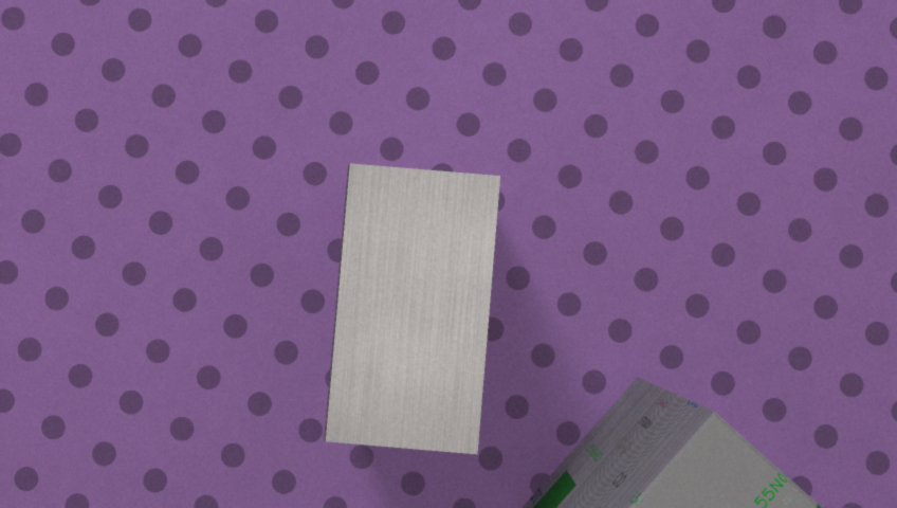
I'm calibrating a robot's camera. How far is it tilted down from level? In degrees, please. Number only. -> 88
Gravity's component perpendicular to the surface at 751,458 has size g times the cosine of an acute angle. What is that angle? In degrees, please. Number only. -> 1
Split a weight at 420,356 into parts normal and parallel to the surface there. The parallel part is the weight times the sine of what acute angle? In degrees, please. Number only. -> 0
